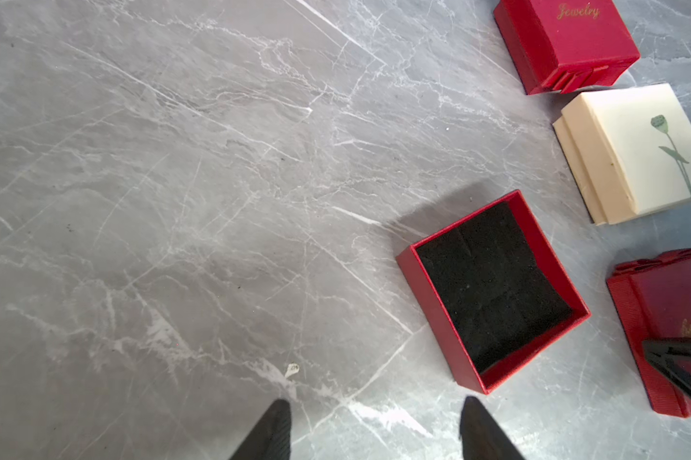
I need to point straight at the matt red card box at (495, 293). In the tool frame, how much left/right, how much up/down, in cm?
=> 7.4 centimetres right, then 3.7 centimetres down
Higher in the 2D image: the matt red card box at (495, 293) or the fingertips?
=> the matt red card box at (495, 293)
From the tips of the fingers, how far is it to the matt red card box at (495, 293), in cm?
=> approximately 13.2 centimetres
